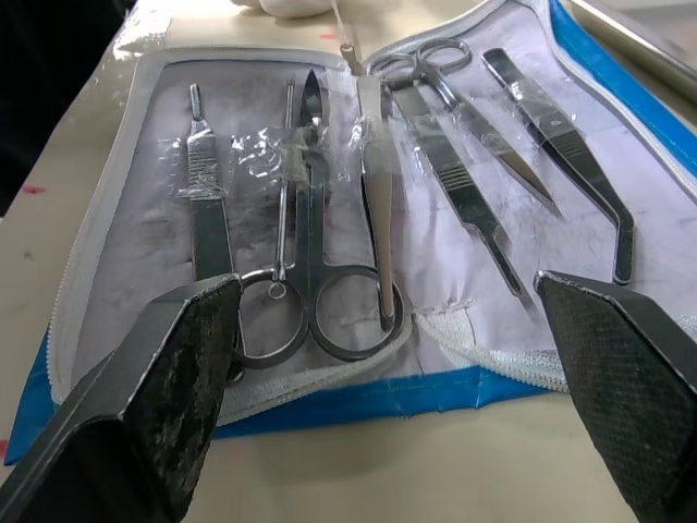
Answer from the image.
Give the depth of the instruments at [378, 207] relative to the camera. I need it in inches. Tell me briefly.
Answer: Somewhere near 4.9 inches.
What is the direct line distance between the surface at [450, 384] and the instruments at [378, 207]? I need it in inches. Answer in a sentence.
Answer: It's about 2.1 inches.
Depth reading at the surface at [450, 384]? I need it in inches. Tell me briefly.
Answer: Around 3.9 inches.
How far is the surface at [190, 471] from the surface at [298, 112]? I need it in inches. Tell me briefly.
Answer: About 4.9 inches.
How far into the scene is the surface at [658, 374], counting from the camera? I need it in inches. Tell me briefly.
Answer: Somewhere near 2.4 inches.
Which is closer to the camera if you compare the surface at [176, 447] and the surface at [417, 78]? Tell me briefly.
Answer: Closer: the surface at [176, 447]
